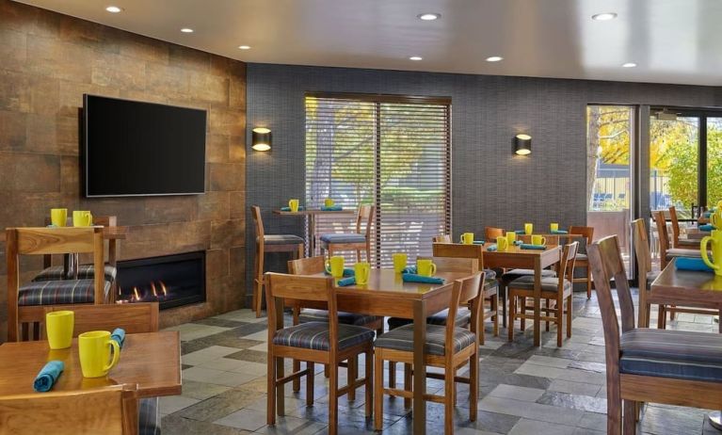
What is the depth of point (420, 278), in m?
3.59
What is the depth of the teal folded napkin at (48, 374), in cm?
169.2
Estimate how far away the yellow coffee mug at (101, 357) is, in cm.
179.8
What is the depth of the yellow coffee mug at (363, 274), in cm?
354.5
